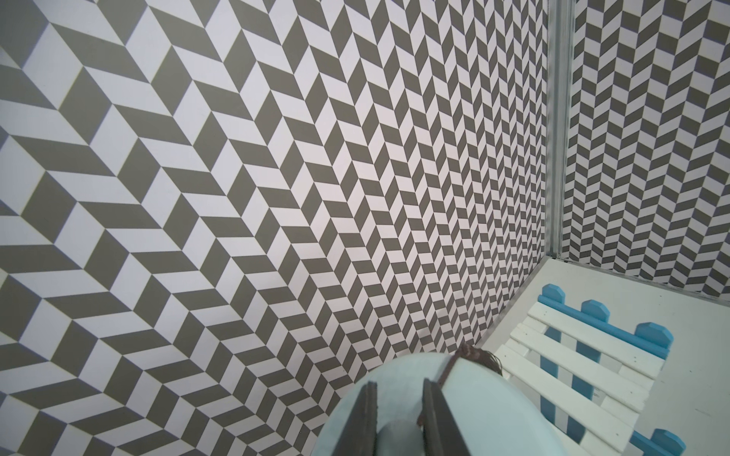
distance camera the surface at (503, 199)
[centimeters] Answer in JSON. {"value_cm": 51.6}
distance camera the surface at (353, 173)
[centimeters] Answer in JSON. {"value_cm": 28.6}
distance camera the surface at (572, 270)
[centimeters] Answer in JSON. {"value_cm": 63.7}
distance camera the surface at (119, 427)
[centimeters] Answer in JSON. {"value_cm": 20.8}
